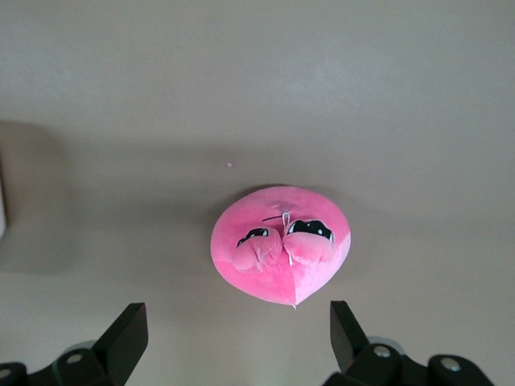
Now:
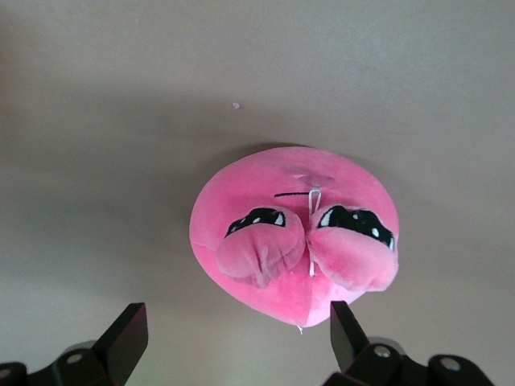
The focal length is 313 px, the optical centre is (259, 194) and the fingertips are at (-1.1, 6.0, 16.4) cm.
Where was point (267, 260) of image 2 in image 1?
[261, 254]
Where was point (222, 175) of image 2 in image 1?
[227, 213]
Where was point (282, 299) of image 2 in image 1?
[277, 284]
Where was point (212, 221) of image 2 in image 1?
[226, 243]
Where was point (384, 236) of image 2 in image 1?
[325, 233]
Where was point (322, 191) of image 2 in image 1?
[290, 213]
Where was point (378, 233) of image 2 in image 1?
[322, 232]
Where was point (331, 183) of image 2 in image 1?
[295, 208]
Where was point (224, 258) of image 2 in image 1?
[237, 259]
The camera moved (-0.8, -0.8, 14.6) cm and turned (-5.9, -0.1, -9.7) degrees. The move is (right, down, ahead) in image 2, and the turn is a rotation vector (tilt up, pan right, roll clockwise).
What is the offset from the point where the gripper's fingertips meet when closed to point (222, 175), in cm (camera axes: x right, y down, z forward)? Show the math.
Same point in image 1: (227, 213)
Lens distortion: small
Corrected for the turn = (227, 213) rotated by (5.9, 0.1, 9.7) degrees = (228, 175)
Disparity in x = 228 - 222 = 6 px, too small to triangulate
Depth by eye: about 27.6 cm
Right of the camera = (x - centre x) * depth / focal length = (222 - 259) * 27.6 / 313 = -3.3 cm
Down from the camera = (y - centre y) * depth / focal length = (175 - 194) * 27.6 / 313 = -1.7 cm
From the fingertips = (right, down, depth) - fingertips = (-3.3, -1.7, 27.6) - (-1.1, 6.0, 16.4) = (-2.2, -7.7, 11.2) cm
Between the fingers? no
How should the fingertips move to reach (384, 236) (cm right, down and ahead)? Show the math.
Same point in image 1: (325, 233)
Lens distortion: small
Corrected for the turn = (325, 233) rotated by (5.9, 0.1, 9.7) degrees = (320, 211)
Disparity in x = 320 - 384 = -64 px
Pixels from centre = 320 - 259 = 61 px
Depth = (focal length * move right - pixels from centre * move ahead) / disparity = (313 * (-0.8) - 61 * 14.6) / (-64) = (-250.4 - 890.6) / (-64) = -1141 / (-64) = 17.8 cm
Right of the camera = (x - centre x) * depth / focal length = (384 - 259) * 17.8 / 313 = 7.1 cm
Down from the camera = (y - centre y) * depth / focal length = (236 - 194) * 17.8 / 313 = 2.4 cm
From the fingertips = (right, down, depth) - fingertips = (7.1, 2.4, 17.8) - (-1.1, 6.0, 16.4) = (8.2, -3.6, 1.4) cm
Between the fingers? no
